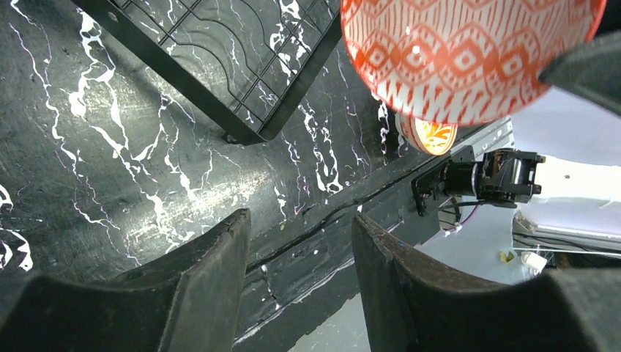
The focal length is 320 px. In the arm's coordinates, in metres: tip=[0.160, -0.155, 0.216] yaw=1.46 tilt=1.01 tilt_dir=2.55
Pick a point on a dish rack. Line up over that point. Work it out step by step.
Dish rack: at (240, 51)
Where the gripper would land: (178, 192)
Error right in the image ≈ 0.066 m
Error up in the image ≈ 0.154 m
Image right, in the arm's axes = (cos(yaw), sin(yaw)) = (cos(1.46), sin(1.46)) = (0.111, 0.994)
Image up, in the arm's axes = (-sin(yaw), cos(yaw)) = (-0.994, 0.111)
Move = error right × image right + error up × image up = 0.066 × (0.111, 0.994) + 0.154 × (-0.994, 0.111) = (-0.146, 0.083) m
Target = tip + move = (0.160, -0.155) + (-0.146, 0.083) = (0.014, -0.072) m
Distance to move = √((-0.146)² + 0.083²) = 0.168 m
Lined up already (within 0.02 m)? 0.168 ≥ 0.02, so no
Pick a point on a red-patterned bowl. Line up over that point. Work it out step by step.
Red-patterned bowl: at (449, 56)
Where the gripper would land: (178, 192)
Error right in the image ≈ 0.082 m
Error up in the image ≈ 0.085 m
Image right, in the arm's axes = (cos(yaw), sin(yaw)) = (cos(1.46), sin(1.46)) = (0.111, 0.994)
Image up, in the arm's axes = (-sin(yaw), cos(yaw)) = (-0.994, 0.111)
Move = error right × image right + error up × image up = 0.082 × (0.111, 0.994) + 0.085 × (-0.994, 0.111) = (-0.075, 0.091) m
Target = tip + move = (0.160, -0.155) + (-0.075, 0.091) = (0.085, -0.064) m
Distance to move = √((-0.075)² + 0.091²) = 0.118 m
Lined up already (within 0.02 m)? 0.118 ≥ 0.02, so no
